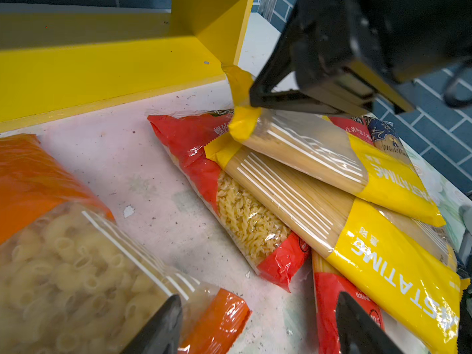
how far is the orange macaroni bag at pixel x=17, y=197 in front of gripper along the direction its pointing
A. 0.062 m
B. 0.298 m
C. 0.136 m
A

gripper cam: up or down to line up with the orange macaroni bag at pixel x=17, y=197?
A. down
B. up
B

Looking at the gripper, is the orange macaroni bag at pixel x=17, y=197 off to its left or its right?
A. right
B. left
B

